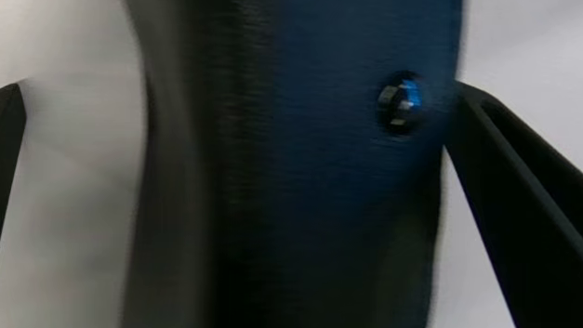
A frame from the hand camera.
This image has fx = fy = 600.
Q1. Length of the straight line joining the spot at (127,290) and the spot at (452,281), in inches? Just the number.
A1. 3.1

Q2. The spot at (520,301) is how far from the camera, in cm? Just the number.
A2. 10.3

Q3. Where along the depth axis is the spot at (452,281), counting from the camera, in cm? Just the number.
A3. 15.5

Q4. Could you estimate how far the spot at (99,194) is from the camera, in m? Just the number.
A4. 0.130

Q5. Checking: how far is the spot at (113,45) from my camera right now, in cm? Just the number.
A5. 12.2

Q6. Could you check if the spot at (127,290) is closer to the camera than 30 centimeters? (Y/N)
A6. Y

